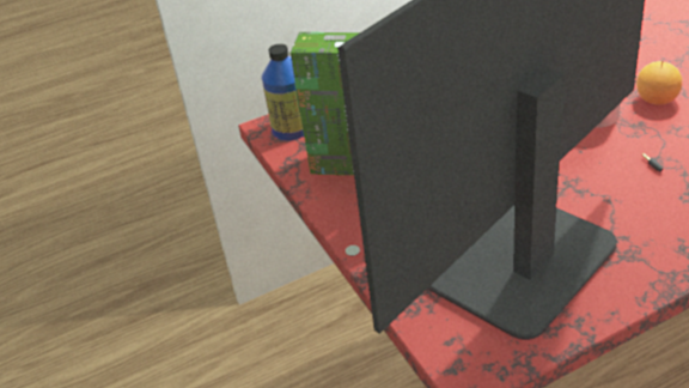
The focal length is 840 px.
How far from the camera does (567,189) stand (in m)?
1.172

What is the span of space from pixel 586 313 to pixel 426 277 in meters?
0.238

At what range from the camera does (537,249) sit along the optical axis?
101.8 centimetres

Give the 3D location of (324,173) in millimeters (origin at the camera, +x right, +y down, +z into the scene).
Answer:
(-29, -31, 1254)

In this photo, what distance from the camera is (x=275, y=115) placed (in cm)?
130.8

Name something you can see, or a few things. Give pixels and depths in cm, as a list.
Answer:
- monitor (497, 111): 86.6 cm
- bottle (281, 95): 127.8 cm

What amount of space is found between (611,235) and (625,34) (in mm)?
258

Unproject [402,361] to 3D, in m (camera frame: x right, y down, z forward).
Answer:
(0.132, 0.377, 1.915)

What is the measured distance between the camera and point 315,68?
113.6 centimetres

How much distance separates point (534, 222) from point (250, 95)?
3.080 feet

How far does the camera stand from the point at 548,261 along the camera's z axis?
1057mm

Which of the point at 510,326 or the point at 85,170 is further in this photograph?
the point at 85,170

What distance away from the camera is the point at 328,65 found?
44.43 inches

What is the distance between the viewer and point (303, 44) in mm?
1138

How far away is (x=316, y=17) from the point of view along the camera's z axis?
1751 millimetres

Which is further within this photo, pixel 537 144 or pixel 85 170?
pixel 85 170

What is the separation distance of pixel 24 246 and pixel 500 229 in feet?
5.460
